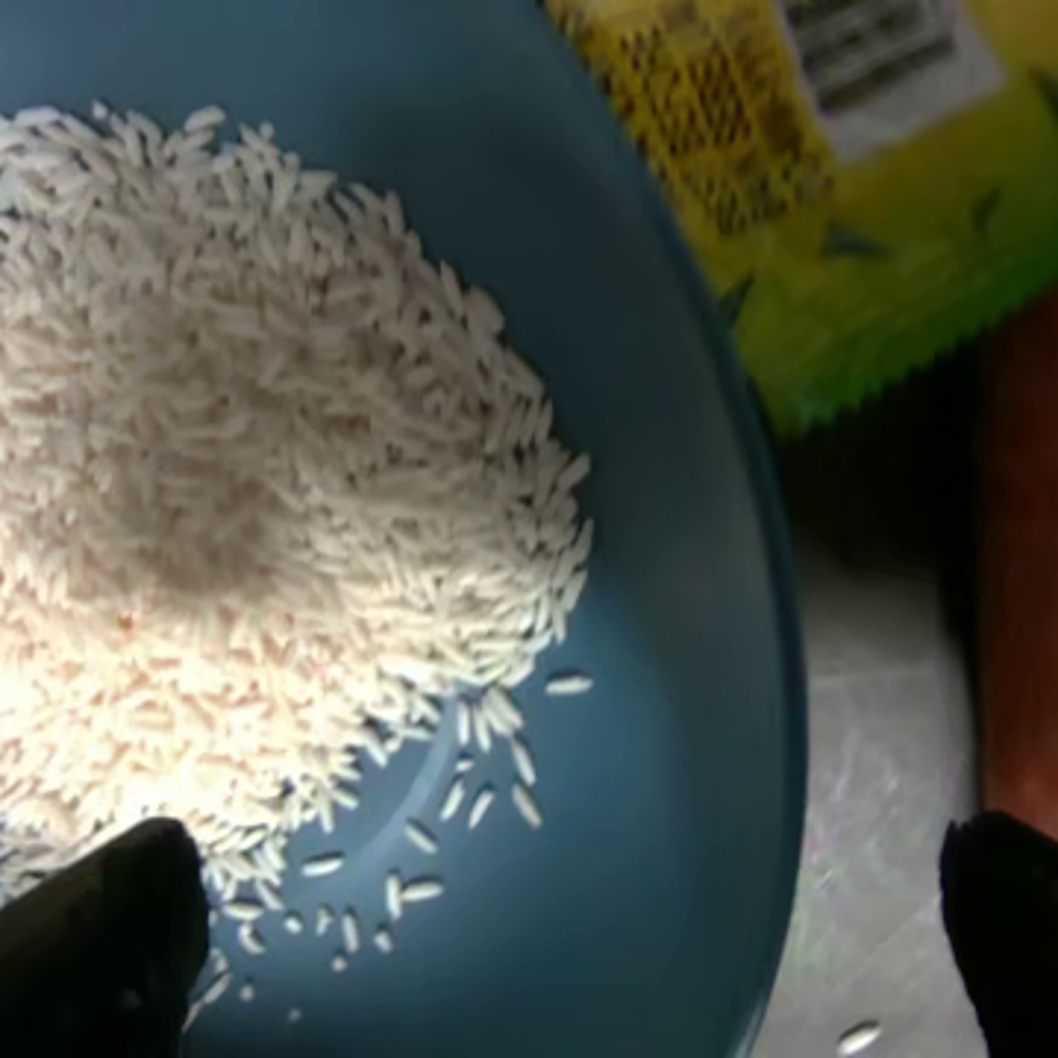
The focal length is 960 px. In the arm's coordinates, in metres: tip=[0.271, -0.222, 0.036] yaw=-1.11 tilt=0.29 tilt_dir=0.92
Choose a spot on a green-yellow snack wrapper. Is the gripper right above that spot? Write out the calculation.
Green-yellow snack wrapper: pixel (906, 151)
Going straight down, the gripper lands at: (592, 731)
Error right in the picture ≈ 0.030 m
Error up in the picture ≈ 0.070 m
Picture right, in the arm's axes = (cos(yaw), sin(yaw)) = (cos(-1.11), sin(-1.11)) = (0.445, -0.896)
Picture up, in the arm's axes = (-sin(yaw), cos(yaw)) = (0.896, 0.445)
Move = error right × picture right + error up × picture up = 0.030 × (0.445, -0.896) + 0.070 × (0.896, 0.445) = (0.076, 0.004) m
New position = tip + move = (0.271, -0.222) + (0.076, 0.004) = (0.347, -0.218) m
Distance to move = √(0.076² + 0.004²) = 0.076 m
Lined up (within 0.02 m)? 0.076 ≥ 0.02, so no
